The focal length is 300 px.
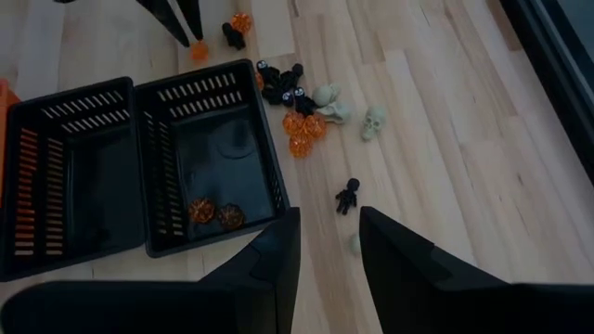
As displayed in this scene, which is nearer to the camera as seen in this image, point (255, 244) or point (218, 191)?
point (255, 244)

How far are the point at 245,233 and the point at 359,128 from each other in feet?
0.53

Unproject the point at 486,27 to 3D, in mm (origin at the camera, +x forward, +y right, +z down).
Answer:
(352, 220, -167)

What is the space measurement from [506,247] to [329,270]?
0.531 ft

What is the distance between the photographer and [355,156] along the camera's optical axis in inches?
11.92

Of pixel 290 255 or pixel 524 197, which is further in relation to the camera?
pixel 524 197

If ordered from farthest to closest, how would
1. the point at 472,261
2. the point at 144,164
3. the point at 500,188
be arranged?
the point at 500,188, the point at 472,261, the point at 144,164

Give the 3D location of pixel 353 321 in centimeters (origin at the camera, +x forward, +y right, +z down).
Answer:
(25.5, 4.6, 12.9)

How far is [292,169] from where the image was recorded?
0.30 m

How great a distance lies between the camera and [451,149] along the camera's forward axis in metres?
0.30

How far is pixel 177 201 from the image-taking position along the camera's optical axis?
0.28m

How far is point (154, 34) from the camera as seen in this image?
356 mm

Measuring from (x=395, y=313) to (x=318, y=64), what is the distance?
0.31 metres

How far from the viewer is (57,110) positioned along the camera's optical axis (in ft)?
0.92

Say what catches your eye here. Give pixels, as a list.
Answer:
- black mesh basket [271, 167]

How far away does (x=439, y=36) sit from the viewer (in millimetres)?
349

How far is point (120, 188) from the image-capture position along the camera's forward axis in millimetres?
296

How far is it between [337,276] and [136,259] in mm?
183
